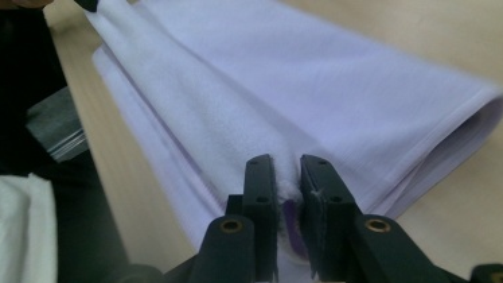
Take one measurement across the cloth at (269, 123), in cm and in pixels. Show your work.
Physical size ~ 25.6 cm
Edges: (128, 123), (496, 123)
Size in the image = 496 - 128 = 368 px
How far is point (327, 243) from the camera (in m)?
0.074
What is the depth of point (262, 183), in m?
0.086
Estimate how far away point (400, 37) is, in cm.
23.5
